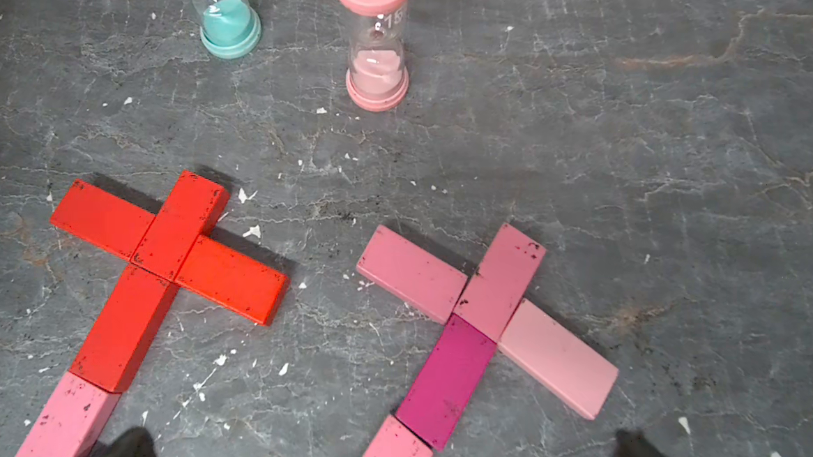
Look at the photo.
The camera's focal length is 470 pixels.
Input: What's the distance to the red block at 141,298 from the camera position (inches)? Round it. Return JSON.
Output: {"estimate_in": 11}
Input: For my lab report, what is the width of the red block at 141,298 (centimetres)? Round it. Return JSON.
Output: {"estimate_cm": 3}
